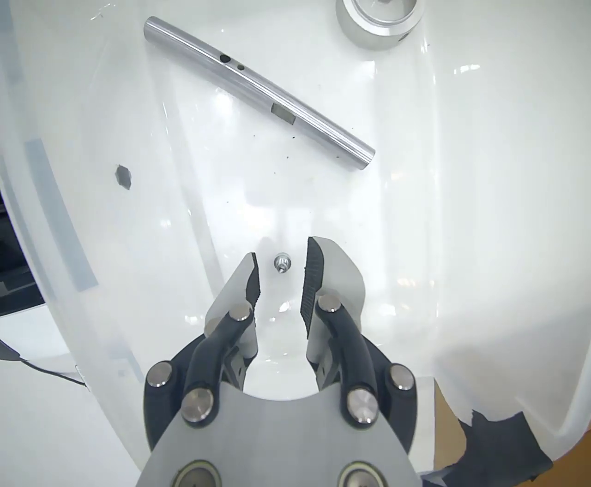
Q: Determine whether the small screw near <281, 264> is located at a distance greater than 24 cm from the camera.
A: no
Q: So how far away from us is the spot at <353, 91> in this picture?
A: 14.1 cm
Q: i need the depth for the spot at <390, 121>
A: 14.5 cm
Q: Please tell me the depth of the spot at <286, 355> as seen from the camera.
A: 18.1 cm
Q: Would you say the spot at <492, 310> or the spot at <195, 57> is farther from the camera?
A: the spot at <492, 310>
